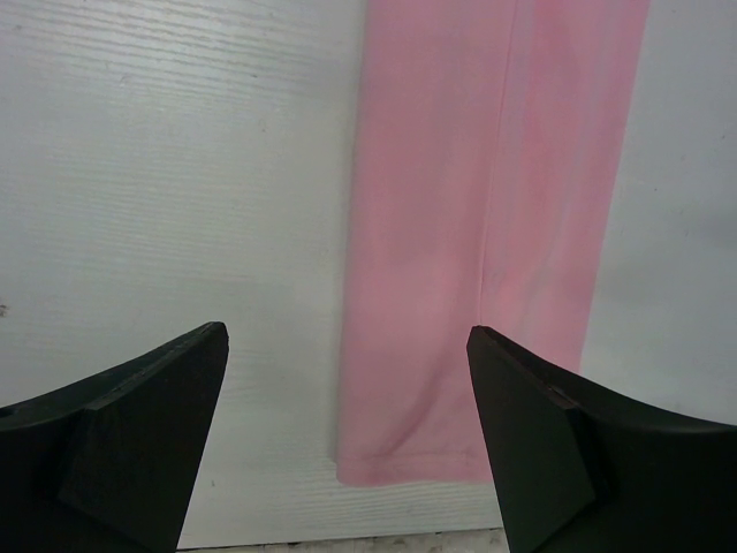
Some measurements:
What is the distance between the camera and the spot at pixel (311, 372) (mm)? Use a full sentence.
The range from the camera to the spot at pixel (311, 372) is 261 mm.
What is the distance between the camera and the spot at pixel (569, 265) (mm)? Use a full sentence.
The range from the camera to the spot at pixel (569, 265) is 289 mm.
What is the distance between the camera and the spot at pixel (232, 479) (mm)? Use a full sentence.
The range from the camera to the spot at pixel (232, 479) is 260 mm.
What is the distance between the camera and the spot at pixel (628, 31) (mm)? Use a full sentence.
The range from the camera to the spot at pixel (628, 31) is 269 mm.
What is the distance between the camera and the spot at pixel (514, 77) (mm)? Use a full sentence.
The range from the camera to the spot at pixel (514, 77) is 252 mm.
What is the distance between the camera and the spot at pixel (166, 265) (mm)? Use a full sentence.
The range from the camera to the spot at pixel (166, 265) is 231 mm.
